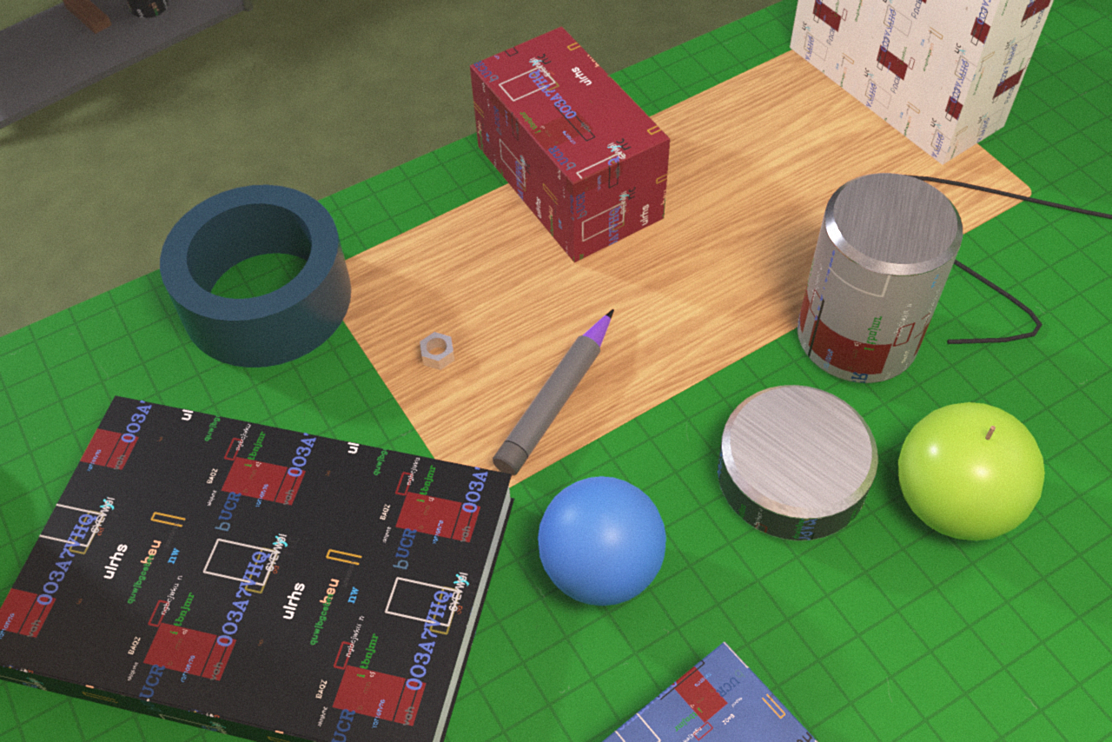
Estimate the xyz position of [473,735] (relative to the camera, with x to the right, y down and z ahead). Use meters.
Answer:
(-0.041, 0.184, 0.591)

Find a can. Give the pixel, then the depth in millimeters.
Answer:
(877, 275), 622 millimeters

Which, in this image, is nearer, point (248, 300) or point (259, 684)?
point (259, 684)

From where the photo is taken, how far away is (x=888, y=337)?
2.176ft

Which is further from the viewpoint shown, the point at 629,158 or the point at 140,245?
the point at 140,245

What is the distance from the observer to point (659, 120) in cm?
83.8

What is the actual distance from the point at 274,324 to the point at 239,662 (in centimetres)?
20.4

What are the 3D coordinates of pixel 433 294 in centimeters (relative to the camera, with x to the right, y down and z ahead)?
(-7.8, -4.9, 75.2)

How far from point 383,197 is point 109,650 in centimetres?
35.1

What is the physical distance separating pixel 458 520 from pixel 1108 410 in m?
0.387

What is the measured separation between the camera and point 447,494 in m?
0.637

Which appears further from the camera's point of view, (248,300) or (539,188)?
(539,188)

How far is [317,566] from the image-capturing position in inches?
24.20

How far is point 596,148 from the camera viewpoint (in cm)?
72.0

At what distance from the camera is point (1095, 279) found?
748mm

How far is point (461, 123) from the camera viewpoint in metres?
2.122

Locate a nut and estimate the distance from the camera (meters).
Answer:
(434, 343), 0.725 meters

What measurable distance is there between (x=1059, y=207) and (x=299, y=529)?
0.532 meters

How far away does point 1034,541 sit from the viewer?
2.116 feet
